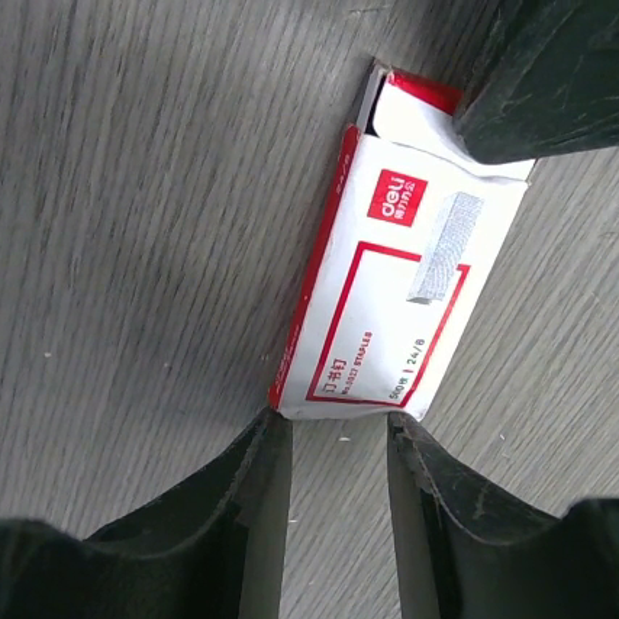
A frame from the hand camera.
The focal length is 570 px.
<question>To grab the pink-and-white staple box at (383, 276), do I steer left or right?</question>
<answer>Hmm, right.</answer>
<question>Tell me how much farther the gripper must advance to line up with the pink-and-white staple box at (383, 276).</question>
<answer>Around 0.009m forward.</answer>
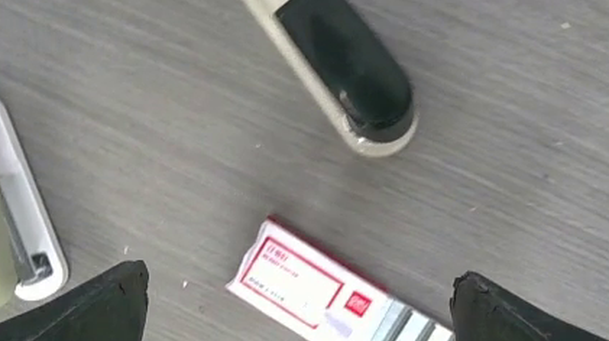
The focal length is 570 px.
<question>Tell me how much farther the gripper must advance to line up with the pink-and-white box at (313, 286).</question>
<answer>Around 0.062m forward.</answer>
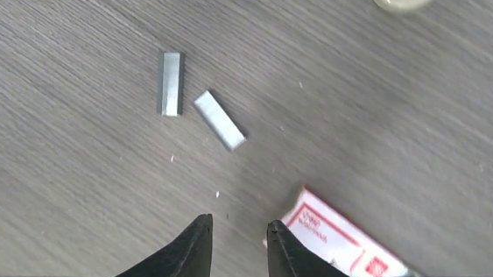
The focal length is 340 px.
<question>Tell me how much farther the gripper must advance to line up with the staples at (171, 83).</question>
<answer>Around 0.088m forward.</answer>
